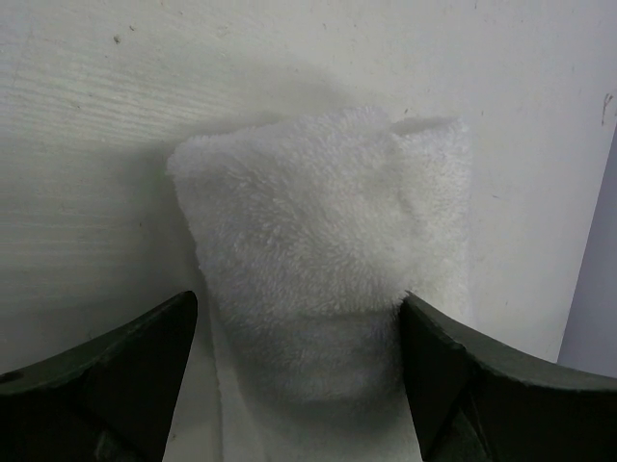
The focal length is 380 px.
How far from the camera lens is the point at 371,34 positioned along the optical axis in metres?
0.198

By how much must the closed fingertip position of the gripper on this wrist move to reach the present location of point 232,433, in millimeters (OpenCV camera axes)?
(-31, 72, 32)

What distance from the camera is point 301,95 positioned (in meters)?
0.175

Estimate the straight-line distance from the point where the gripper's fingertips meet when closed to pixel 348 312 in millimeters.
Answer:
29

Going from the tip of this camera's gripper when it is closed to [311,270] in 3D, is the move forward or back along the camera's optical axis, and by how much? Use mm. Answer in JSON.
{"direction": "back", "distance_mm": 25}

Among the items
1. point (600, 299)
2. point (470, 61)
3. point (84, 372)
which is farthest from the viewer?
point (600, 299)

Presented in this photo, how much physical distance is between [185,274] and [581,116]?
0.519 meters

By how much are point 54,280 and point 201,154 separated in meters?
0.065

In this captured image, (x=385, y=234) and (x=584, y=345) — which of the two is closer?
(x=385, y=234)

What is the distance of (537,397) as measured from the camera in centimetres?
5.6

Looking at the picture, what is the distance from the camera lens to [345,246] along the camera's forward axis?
12.4 cm

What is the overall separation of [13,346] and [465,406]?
0.135 m

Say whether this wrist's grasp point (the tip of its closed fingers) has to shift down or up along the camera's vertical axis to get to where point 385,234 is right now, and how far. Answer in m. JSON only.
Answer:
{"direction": "up", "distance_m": 0.024}

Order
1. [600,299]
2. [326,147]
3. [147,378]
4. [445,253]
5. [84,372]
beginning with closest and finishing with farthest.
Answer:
1. [84,372]
2. [147,378]
3. [326,147]
4. [445,253]
5. [600,299]

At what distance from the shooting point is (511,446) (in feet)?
0.210

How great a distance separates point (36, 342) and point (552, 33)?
45.7 cm

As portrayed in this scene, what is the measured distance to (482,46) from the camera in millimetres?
275

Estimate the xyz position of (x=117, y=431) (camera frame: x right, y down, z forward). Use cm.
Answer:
(-4.6, 4.6, 8.6)

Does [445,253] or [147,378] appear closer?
[147,378]

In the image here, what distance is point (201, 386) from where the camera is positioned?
0.169m

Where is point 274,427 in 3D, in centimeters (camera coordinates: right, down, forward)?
(-1.5, 7.1, 13.7)

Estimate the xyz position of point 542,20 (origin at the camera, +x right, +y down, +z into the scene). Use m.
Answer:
(0.205, -0.192, 0.334)

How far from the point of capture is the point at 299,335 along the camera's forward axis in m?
0.126

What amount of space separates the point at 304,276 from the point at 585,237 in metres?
0.647

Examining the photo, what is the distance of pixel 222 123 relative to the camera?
0.152 m

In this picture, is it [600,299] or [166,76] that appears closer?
[166,76]

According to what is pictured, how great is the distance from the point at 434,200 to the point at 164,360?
108 mm
